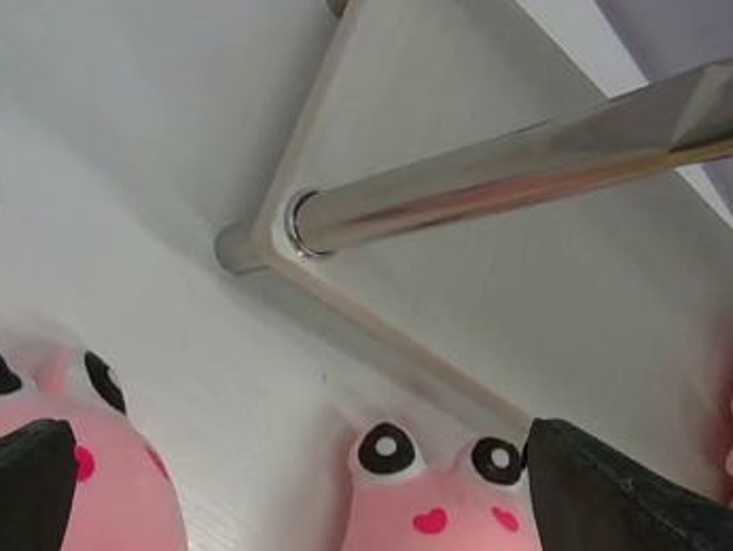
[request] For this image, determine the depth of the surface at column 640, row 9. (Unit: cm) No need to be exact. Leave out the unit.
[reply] 61
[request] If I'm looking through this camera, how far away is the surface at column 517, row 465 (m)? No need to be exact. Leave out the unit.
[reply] 0.42
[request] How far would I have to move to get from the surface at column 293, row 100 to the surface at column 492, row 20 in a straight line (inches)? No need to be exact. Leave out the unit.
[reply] 4
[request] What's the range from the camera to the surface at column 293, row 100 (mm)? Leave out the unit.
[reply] 435
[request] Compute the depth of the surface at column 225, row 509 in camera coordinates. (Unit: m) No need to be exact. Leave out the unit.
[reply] 0.38
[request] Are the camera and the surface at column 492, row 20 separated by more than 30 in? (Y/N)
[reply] N.
